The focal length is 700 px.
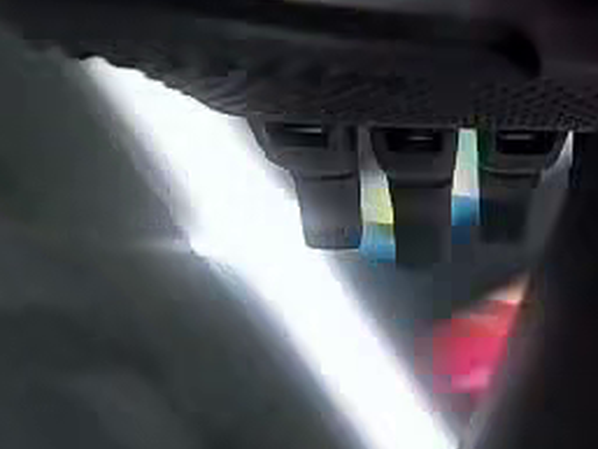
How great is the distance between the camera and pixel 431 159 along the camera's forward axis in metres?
0.14

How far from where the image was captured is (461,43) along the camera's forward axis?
0.06 metres

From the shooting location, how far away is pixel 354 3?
59mm

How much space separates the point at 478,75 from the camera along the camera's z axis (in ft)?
0.22
